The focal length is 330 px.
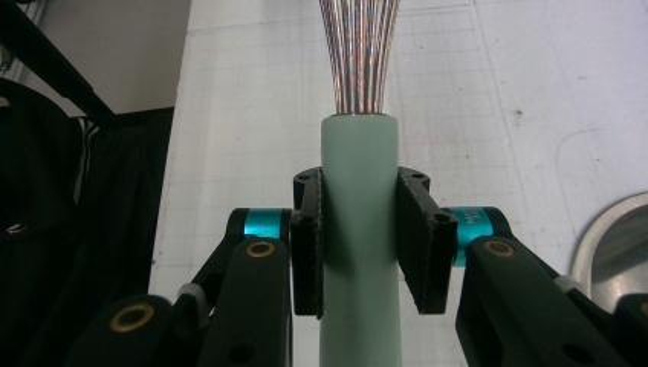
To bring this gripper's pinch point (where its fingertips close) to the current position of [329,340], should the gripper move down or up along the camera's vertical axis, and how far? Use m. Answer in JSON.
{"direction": "down", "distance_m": 0.039}

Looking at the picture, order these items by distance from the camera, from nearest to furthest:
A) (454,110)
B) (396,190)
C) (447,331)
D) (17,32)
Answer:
1. (396,190)
2. (447,331)
3. (454,110)
4. (17,32)

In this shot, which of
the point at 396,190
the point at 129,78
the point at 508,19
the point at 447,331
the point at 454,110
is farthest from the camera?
the point at 129,78

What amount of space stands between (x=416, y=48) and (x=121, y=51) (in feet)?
3.947

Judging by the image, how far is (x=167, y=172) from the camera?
0.243m

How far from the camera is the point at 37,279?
0.304 metres

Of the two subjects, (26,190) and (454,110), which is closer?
(454,110)

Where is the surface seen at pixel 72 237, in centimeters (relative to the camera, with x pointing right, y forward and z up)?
(-25.3, 33.3, -5.5)

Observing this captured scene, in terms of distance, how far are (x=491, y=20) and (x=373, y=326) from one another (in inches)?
10.77

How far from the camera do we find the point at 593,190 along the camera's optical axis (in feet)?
0.699

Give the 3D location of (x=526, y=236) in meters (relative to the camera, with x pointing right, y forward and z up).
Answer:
(0.127, 0.207, -0.033)

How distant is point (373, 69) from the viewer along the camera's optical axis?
3.69 inches

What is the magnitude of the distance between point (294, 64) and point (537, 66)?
0.185 meters

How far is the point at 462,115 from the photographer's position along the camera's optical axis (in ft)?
0.784

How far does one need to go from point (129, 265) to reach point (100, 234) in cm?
4.4

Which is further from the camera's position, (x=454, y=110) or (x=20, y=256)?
(x=20, y=256)

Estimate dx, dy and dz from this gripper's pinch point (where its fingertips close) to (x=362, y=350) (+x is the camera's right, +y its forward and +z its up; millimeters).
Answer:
(2, -22, -39)

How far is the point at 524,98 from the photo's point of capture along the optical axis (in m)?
0.239

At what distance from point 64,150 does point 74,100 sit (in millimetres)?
229

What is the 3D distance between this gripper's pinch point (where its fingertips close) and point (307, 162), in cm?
12.7

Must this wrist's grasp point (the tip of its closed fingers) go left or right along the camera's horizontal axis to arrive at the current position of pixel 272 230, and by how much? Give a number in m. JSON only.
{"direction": "left", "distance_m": 0.020}

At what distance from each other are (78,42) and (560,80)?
4.750ft

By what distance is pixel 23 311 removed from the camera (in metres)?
0.294

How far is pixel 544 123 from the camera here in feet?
0.760

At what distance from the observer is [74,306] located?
0.318 metres

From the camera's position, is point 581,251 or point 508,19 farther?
point 508,19

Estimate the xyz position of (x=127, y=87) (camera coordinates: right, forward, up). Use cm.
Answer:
(-63.5, 107.0, 30.8)
